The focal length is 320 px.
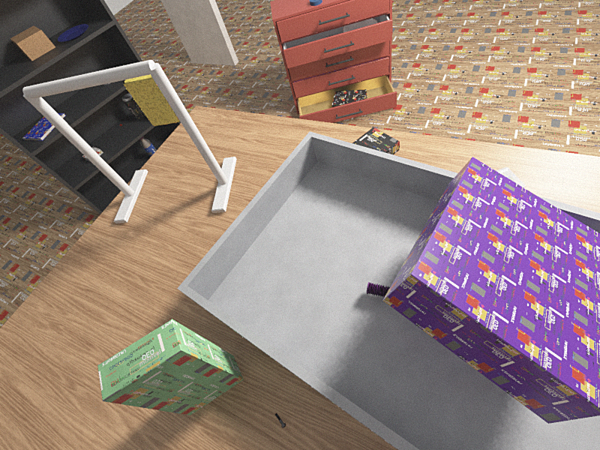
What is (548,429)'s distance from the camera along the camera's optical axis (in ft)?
1.270

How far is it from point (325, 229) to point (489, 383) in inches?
13.51

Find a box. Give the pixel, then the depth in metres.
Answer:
[509, 292], 0.323 metres

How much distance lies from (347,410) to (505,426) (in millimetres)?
199

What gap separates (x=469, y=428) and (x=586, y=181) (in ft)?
1.512

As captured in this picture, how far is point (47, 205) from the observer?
2224mm

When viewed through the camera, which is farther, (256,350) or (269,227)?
(269,227)

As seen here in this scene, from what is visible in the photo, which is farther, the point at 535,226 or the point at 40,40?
the point at 40,40

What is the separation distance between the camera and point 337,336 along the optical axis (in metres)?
0.501

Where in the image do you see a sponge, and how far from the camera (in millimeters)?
(151, 100), 564 millimeters

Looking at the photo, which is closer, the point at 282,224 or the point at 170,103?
the point at 170,103

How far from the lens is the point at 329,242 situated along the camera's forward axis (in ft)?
1.962

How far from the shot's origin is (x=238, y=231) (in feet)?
1.918

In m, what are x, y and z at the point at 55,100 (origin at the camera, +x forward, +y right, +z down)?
(1.792, -1.356, -0.689)

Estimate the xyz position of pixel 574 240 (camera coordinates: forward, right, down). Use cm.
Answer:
(40.7, 34.6, 1.9)

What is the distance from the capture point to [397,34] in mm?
2465

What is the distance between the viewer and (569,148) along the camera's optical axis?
1.572 metres

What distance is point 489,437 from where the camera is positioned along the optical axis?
1.295 ft

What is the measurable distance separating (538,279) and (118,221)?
2.585ft
